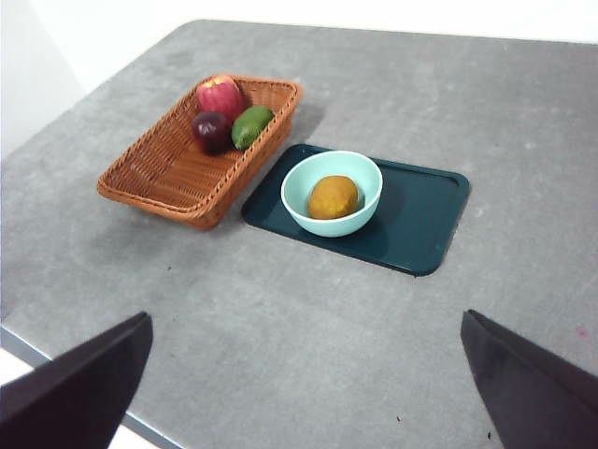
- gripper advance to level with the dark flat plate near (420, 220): 368 mm
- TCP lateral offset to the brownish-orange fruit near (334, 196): right by 32 mm
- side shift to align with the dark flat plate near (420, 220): right by 137 mm
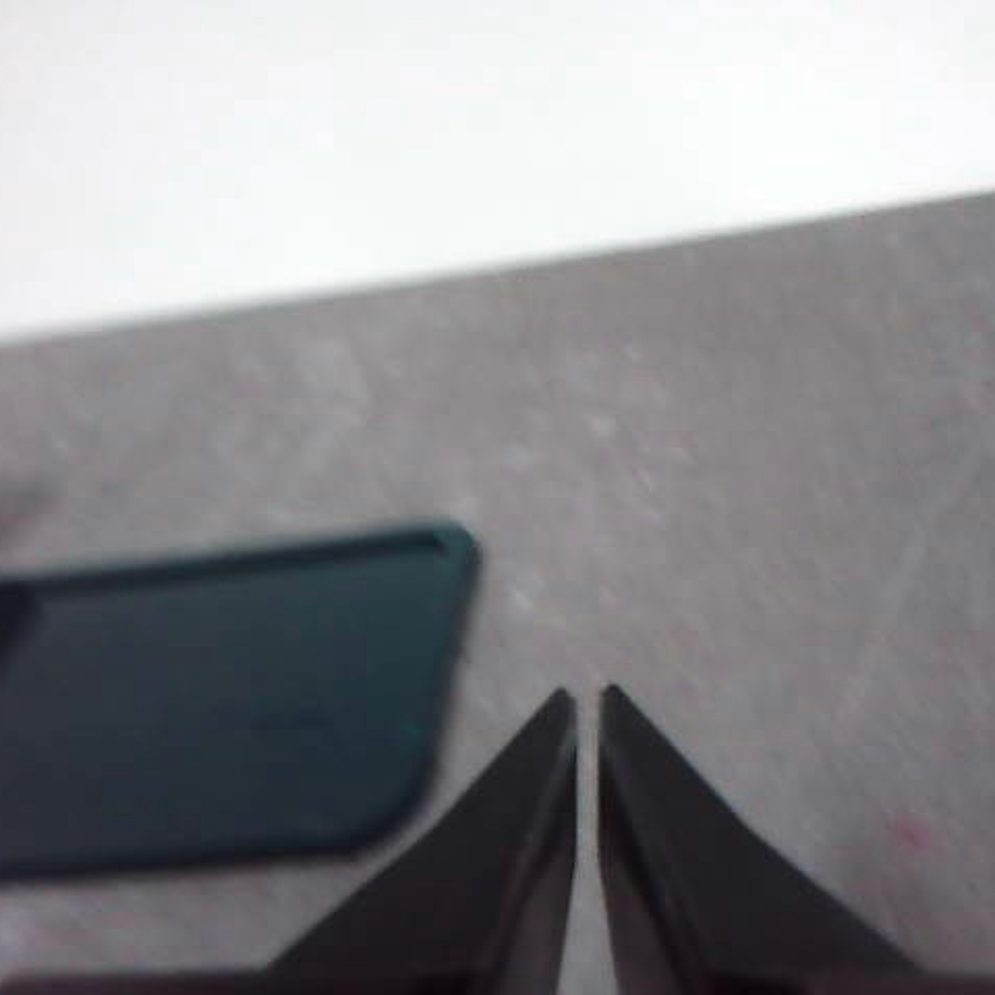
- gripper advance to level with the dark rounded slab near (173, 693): 193 mm
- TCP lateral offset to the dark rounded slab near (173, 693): left by 152 mm
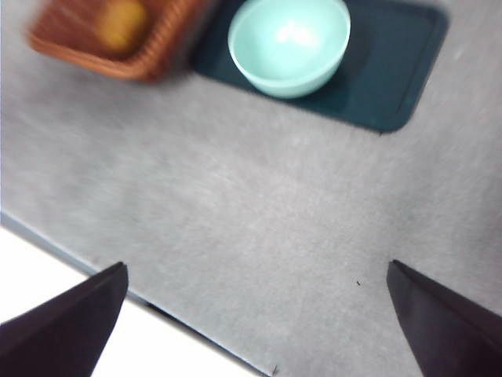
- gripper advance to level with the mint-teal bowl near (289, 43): 328 mm
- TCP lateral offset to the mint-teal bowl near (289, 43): right by 36 mm
